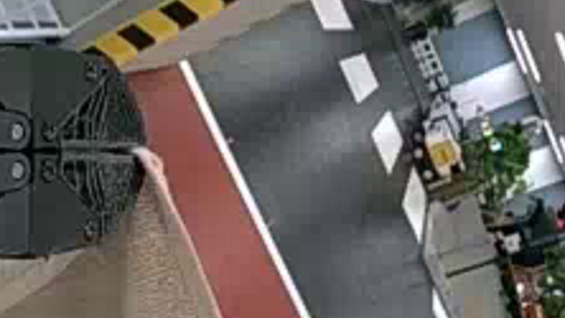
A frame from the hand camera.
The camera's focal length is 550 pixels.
What's the depth to the surface at column 220, row 123?

3.06 metres

So which is further, the surface at column 337, row 278 or the surface at column 377, row 169?

the surface at column 377, row 169

Compute the depth of the surface at column 232, row 110 in camera coordinates.

3.29 metres

distance from the surface at column 232, row 110 to the surface at column 220, row 123?

0.25 metres

how much behind the surface at column 41, row 8 is the surface at column 403, row 265

3.55 metres

What's the depth to the surface at column 367, row 125?

6.48 metres

